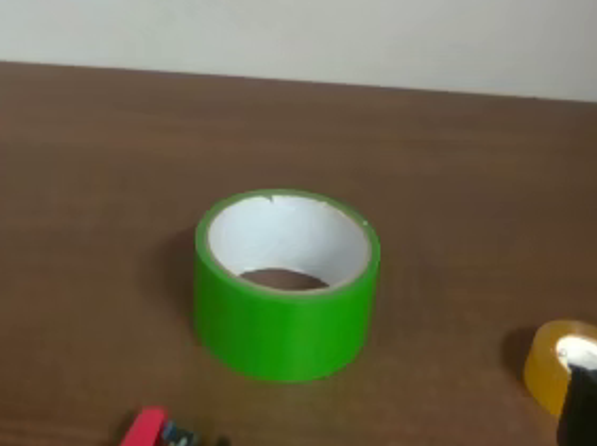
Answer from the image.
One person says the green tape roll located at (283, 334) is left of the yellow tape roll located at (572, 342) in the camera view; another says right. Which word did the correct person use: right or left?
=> Left.
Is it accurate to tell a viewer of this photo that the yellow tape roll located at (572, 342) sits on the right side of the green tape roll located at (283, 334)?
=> Yes.
